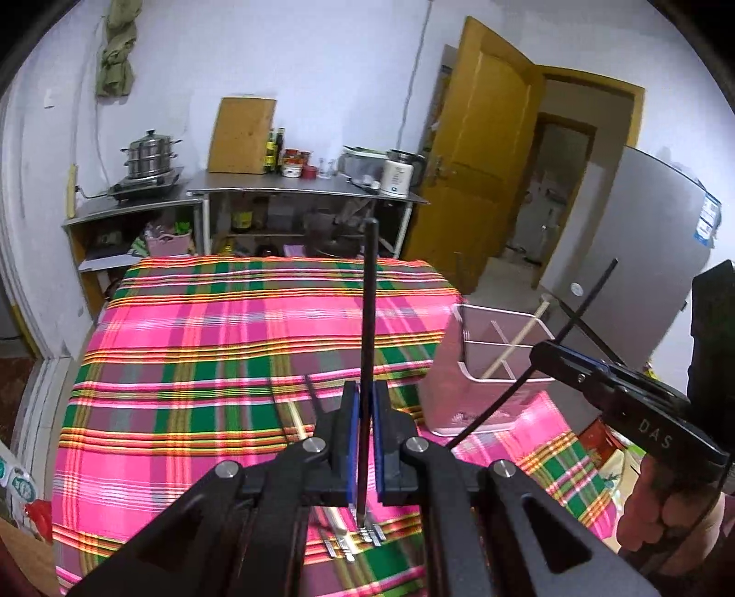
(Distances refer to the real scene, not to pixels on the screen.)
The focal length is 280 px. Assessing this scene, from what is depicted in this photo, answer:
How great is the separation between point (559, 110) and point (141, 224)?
3.737m

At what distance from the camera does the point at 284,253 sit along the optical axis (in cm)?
149.6

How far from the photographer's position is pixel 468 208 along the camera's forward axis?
164.4 cm

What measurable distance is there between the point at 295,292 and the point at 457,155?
1.399 meters

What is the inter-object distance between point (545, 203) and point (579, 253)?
137.0cm

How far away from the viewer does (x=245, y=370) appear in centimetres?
34.9

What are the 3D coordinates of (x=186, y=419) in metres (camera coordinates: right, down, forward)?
(-0.207, 0.122, 0.270)

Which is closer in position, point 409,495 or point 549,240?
point 409,495

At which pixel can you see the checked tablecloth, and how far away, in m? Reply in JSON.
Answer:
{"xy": [207, 349], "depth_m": 0.361}

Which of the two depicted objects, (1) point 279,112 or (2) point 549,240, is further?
(2) point 549,240

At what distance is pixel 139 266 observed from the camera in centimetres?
47.7

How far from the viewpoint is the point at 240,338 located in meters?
0.389

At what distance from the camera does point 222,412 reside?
292mm

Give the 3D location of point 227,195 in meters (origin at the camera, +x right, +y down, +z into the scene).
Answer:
(-0.699, -0.622, 1.248)

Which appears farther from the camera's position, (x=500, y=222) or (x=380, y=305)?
(x=500, y=222)

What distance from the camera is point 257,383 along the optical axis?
0.339 m

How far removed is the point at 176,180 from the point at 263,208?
52.1 centimetres

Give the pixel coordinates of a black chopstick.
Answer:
(369, 322)

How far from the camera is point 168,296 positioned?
1.412 ft
